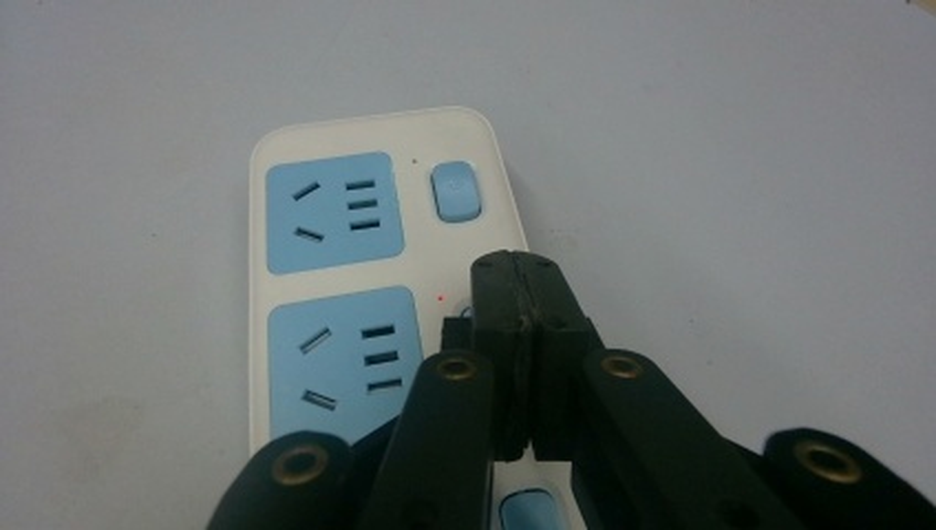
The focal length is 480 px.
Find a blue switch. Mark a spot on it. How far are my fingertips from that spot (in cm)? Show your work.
Where the fingertips would meet: at (505, 292), depth ≈ 11.2 cm
Blue switch: at (455, 191), depth ≈ 12.7 cm
Ahead = object depth - fingertip depth = 12.7 - 11.2 = 1.5 cm
Right of the fingertips ≈ -1.2 cm
Down from the fingertips ≈ -2.6 cm
Straight-line distance = √(ahead² + right² + down²) = √(1.5² + (-1.2)² + (-2.6)²) = 3.2 cm
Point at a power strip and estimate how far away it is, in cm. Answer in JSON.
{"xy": [332, 221], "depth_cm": 12.3}
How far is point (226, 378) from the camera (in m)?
0.132
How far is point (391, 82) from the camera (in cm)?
18.5
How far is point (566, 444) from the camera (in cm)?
7.6
